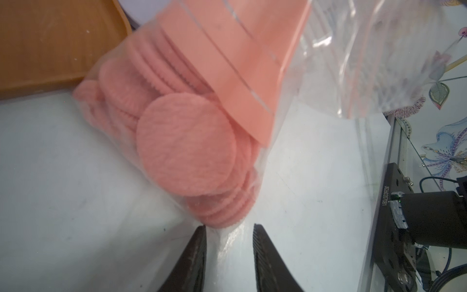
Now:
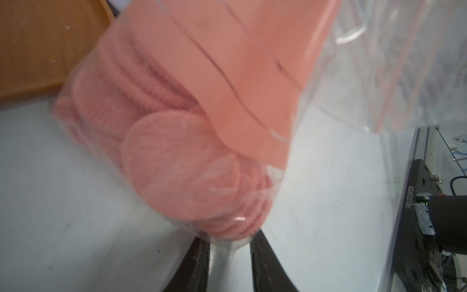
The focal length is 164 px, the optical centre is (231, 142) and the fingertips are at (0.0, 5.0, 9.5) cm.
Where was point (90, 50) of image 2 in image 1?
[113, 47]
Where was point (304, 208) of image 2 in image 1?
[292, 200]
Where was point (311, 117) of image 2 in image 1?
[297, 116]
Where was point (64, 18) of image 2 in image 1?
[85, 23]
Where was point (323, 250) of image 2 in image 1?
[309, 237]
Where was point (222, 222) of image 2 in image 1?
[215, 203]
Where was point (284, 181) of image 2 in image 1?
[275, 175]
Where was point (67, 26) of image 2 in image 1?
[88, 31]
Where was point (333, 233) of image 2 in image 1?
[318, 224]
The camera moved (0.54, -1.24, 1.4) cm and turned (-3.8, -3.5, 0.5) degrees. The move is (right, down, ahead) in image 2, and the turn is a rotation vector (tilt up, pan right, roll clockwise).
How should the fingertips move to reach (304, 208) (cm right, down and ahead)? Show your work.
Same point in image 1: (292, 200)
Lens distortion: small
With the camera's turn undone = (292, 200) rotated by (3.8, 3.5, -0.5) degrees = (303, 189)
Shift in y = 189 − 208 = -19 px
Pixels from centre = 189 − 142 = 47 px
Depth = (focal length × move down − pixels from centre × move ahead) / shift = (164 × (-1.24) − 47 × 1.4) / (-19) = (-203.36 − 65.8) / (-19) = -269.16 / (-19) = 14.2 cm
Right of the camera ≈ 6.3 cm
Down from the camera ≈ 5.4 cm
From the fingertips = (right, down, depth) − fingertips = (6.3, 5.4, 14.2) − (0.0, 5.0, 9.5) = (6.3, 0.4, 4.7) cm
Between the fingers? no
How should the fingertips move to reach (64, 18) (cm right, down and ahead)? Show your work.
Same point in image 1: (85, 23)
Lens distortion: small
With the camera's turn undone = (85, 23) rotated by (3.8, 3.5, -0.5) degrees = (94, 14)
Shift in x = 94 − 64 = 30 px
Pixels from centre = 94 − 231 = -137 px
Depth = (focal length × move right − pixels from centre × move ahead) / shift = (164 × 0.54 − (-137) × 1.4) / 30 = (88.56 − (-191.8)) / 30 = 280.36 / 30 = 9.3 cm
Right of the camera ≈ -9.5 cm
Down from the camera ≈ -6.6 cm
From the fingertips = (right, down, depth) − fingertips = (-9.5, -6.6, 9.3) − (0.0, 5.0, 9.5) = (-9.5, -11.6, -0.2) cm
Between the fingers? no
